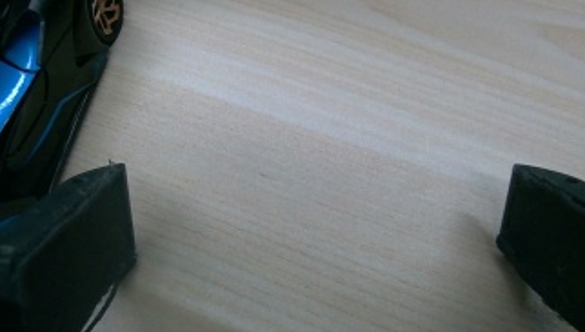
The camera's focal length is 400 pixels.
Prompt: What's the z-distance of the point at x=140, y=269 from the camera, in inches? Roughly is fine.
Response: Approx. 4 inches

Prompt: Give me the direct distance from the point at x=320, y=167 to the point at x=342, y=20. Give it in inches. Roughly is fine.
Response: Approx. 2 inches

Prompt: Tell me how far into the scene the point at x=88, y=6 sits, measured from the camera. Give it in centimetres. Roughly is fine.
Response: Approx. 11 centimetres

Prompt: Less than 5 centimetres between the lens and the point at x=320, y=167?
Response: No

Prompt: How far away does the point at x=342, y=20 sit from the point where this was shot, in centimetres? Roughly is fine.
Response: Approx. 13 centimetres

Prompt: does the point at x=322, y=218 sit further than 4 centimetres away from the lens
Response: Yes

